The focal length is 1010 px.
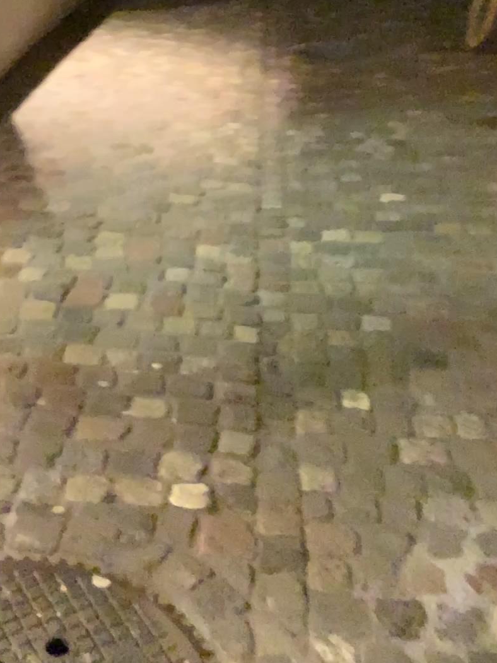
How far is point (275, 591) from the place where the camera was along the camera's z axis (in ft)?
5.95

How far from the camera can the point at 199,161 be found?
155 inches

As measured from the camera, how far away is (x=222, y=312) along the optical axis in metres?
2.76

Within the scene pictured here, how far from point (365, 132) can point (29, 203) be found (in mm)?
1753

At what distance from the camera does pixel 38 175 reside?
3.57m

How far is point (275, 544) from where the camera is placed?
1.93m

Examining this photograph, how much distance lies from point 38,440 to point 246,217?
58.0 inches

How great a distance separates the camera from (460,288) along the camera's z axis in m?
2.97

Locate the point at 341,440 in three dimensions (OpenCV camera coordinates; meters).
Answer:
(0.21, 0.24, 2.25)

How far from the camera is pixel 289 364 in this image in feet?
8.32

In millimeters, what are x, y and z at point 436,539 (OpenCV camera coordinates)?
(359, 395, 1960)

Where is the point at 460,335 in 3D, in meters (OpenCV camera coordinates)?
(0.57, 0.01, 2.70)

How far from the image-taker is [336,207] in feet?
11.7

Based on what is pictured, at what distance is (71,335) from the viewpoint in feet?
8.35
